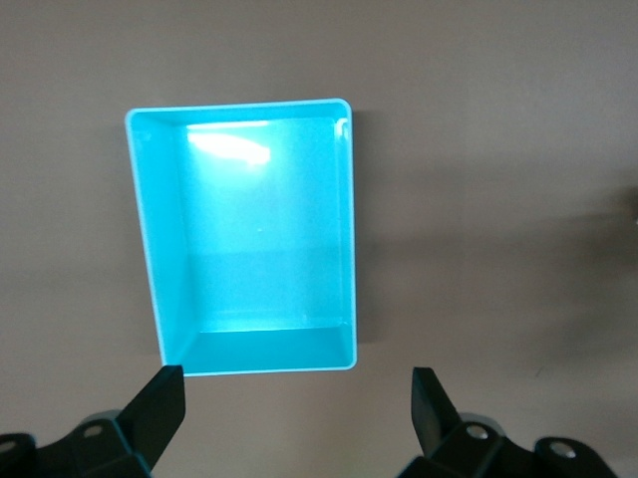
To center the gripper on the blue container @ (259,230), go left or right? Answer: left
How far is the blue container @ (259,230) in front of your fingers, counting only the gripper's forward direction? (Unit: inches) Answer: 15.2in
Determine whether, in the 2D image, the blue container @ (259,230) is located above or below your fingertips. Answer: above
